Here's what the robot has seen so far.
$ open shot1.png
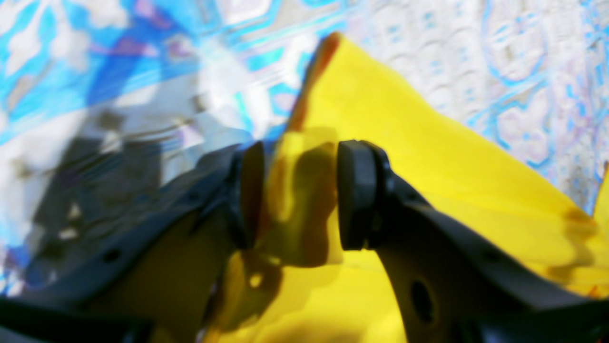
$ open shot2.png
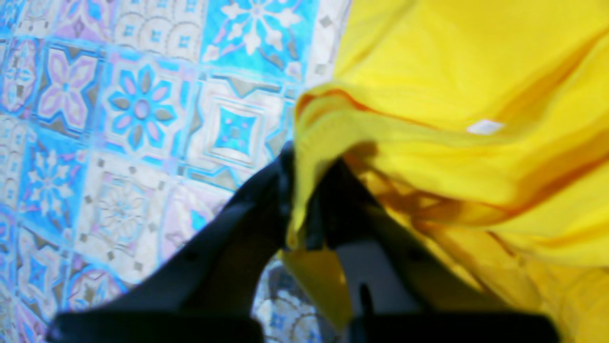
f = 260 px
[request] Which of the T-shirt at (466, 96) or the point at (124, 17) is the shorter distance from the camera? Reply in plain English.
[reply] Should be the T-shirt at (466, 96).
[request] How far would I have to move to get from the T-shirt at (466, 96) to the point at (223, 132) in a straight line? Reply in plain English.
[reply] They're about 0.160 m apart.
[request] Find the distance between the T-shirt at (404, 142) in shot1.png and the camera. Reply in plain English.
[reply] Approximately 0.151 m.
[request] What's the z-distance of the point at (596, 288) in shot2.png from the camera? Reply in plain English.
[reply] I'd say 0.123 m.
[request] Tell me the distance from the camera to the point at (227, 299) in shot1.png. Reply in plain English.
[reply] The point at (227, 299) in shot1.png sits about 0.114 m away.
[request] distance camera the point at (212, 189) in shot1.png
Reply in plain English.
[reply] 0.082 m, roughly.
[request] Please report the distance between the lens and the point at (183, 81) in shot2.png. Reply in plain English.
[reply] 0.202 m.
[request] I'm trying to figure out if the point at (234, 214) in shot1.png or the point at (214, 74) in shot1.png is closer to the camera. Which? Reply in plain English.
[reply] It looks like the point at (234, 214) in shot1.png is nearer.
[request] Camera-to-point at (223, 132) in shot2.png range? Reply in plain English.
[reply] 0.192 m from the camera.
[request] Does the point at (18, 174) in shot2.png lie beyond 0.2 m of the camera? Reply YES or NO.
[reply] YES
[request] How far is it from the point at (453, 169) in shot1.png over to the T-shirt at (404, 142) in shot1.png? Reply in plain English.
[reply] 0.045 m or so.
